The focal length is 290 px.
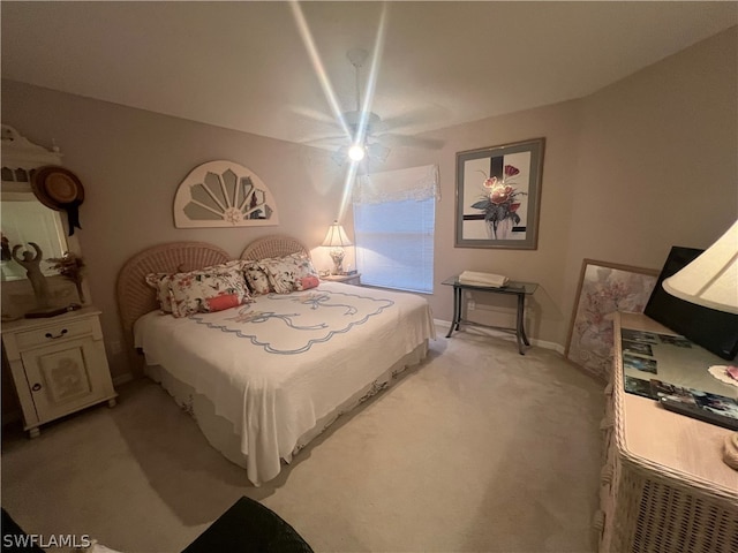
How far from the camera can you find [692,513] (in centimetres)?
75

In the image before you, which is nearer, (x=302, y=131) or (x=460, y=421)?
(x=460, y=421)

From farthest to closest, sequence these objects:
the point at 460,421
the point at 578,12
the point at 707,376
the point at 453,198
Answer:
the point at 453,198 > the point at 460,421 > the point at 578,12 > the point at 707,376

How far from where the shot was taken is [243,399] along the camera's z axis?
57.1 inches

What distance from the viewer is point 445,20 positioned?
1501mm

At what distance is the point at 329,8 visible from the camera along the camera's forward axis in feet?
4.60

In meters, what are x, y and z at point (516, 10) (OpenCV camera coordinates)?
(0.74, -1.33, 1.44)

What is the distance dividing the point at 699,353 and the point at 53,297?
13.3 ft

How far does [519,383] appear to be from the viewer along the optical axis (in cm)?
244

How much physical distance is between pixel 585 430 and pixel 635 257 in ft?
4.33

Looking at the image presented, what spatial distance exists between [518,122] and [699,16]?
4.63 ft

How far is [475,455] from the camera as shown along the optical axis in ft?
5.68

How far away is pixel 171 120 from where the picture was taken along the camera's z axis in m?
2.66

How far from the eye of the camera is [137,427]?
6.64 ft

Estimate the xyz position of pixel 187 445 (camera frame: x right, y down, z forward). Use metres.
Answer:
(-1.17, 1.09, 1.85)

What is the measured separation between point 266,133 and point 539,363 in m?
3.74

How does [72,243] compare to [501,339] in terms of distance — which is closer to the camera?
[72,243]

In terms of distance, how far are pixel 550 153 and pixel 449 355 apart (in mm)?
2210

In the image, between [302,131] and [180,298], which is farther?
[302,131]

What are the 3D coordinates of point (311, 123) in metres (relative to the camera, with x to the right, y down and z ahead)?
(-0.59, -1.58, 2.98)

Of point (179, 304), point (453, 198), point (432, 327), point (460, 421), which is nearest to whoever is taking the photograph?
point (460, 421)

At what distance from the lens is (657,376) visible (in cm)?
117

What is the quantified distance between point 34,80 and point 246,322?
218cm
